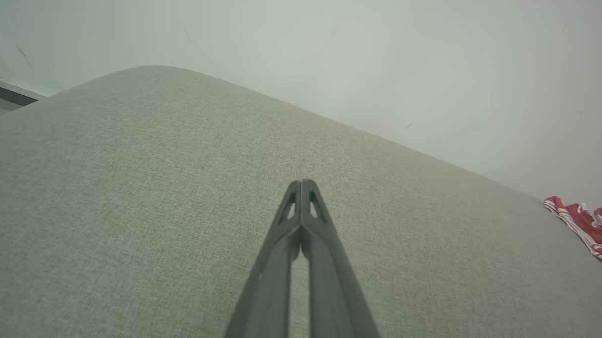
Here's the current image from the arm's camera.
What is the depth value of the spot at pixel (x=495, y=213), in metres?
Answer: The depth is 0.368 metres.
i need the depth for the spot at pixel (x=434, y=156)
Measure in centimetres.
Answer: Somewhere near 67.8 centimetres.
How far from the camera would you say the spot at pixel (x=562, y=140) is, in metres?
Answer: It's roughly 0.624 metres from the lens.
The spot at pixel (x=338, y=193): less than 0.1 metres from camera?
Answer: nope
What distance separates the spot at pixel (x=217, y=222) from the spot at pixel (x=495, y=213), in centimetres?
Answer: Roughly 40.3 centimetres.
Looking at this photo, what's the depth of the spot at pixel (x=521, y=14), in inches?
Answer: Somewhere near 19.0 inches.
